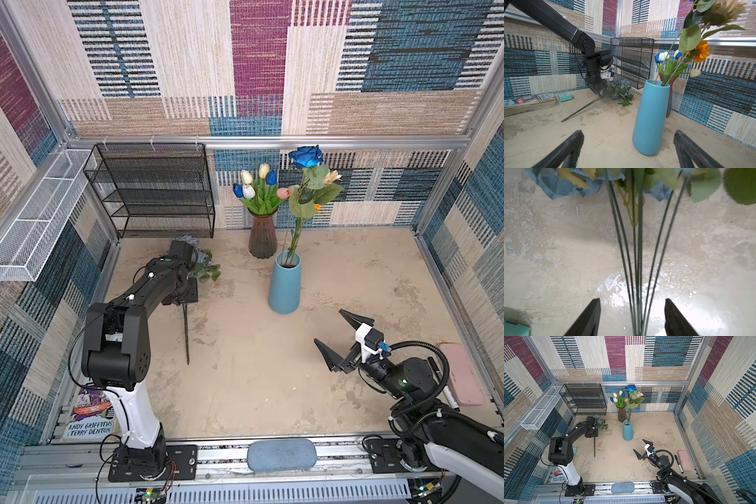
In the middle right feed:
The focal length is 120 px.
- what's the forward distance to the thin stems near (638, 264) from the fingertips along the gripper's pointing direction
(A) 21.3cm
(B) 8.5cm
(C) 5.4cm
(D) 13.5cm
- (C) 5.4cm
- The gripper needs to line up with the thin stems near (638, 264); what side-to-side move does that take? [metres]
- Right by 0.011m
